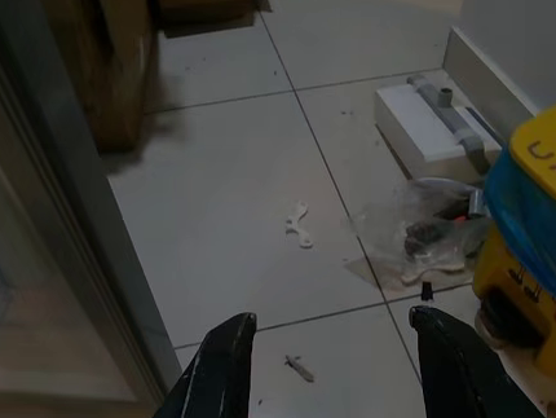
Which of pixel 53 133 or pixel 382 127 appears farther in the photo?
pixel 382 127

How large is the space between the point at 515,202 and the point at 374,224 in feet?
0.953

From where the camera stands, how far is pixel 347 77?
45.52 inches

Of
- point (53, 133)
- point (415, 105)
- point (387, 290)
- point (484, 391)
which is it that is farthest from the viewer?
point (415, 105)

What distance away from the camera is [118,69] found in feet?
3.016

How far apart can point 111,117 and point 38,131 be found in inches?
26.27

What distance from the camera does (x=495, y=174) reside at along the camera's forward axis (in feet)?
2.107

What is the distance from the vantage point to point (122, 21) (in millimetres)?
911

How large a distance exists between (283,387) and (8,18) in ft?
1.802

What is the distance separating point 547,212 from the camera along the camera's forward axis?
56.0cm

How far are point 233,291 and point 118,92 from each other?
1.363ft

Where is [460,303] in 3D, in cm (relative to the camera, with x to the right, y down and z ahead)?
(27.5, 14.2, 77.6)

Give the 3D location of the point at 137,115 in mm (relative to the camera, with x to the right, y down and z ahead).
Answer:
(-272, -180, 1028)

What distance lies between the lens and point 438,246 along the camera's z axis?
32.20 inches

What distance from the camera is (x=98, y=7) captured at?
2.747ft

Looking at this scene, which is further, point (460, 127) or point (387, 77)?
point (387, 77)

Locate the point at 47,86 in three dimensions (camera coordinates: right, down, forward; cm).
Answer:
(-13.7, -7.2, 31.5)

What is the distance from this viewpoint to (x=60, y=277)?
0.401 m

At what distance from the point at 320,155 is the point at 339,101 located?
0.570 feet

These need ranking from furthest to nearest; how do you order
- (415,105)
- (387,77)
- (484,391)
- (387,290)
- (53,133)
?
(387,77) → (415,105) → (387,290) → (53,133) → (484,391)

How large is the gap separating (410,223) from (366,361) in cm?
25.3

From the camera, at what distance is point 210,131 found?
1.041 metres
